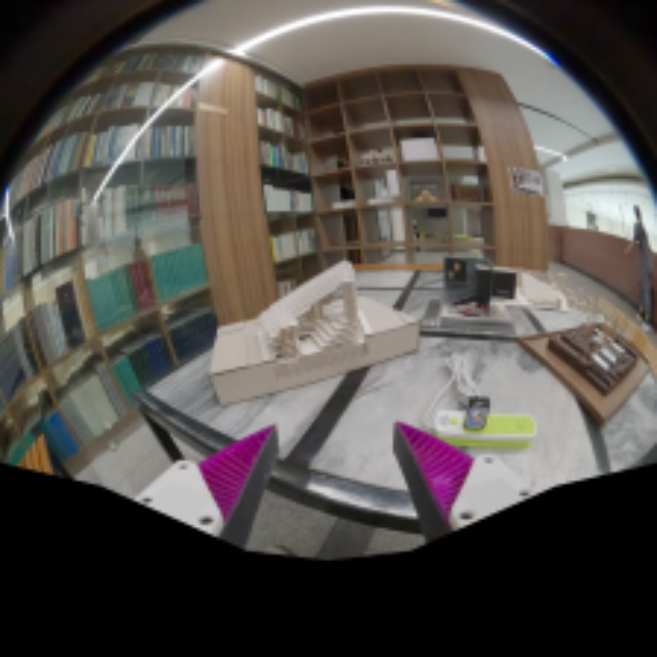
Depth check: is the white architectural model @ <309, 329> in front of the pale marble-look table @ <353, 412> from the camera's point of view? Reply YES or NO. -> NO
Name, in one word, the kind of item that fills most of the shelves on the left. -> Books
Say whether pixel <359, 112> is located less than 5.6 m from the camera that shot this. Reply YES or NO. -> YES
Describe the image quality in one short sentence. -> The picture is evenly lit but rather soft and low in resolution, with strong fisheye distortion.
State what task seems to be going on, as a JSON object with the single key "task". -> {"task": "unclear; an open, empty gripper faces a table with models and a power strip on it"}
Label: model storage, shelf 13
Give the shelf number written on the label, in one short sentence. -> The label says shelf 13.
